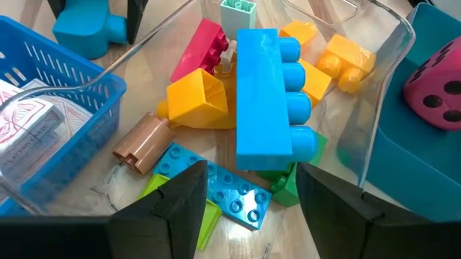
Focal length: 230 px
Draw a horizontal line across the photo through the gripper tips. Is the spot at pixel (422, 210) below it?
yes

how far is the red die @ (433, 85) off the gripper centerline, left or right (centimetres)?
right 22.3 centimeters

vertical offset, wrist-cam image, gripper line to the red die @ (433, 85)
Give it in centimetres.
up 1.1 centimeters

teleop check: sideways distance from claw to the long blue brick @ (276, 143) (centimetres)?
right 2.1 centimeters

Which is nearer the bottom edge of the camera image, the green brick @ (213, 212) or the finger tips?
the green brick @ (213, 212)

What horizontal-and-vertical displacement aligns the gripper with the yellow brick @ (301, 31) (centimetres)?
right 7.5 centimeters, up 7.1 centimeters

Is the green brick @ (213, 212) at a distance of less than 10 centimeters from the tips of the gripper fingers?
yes

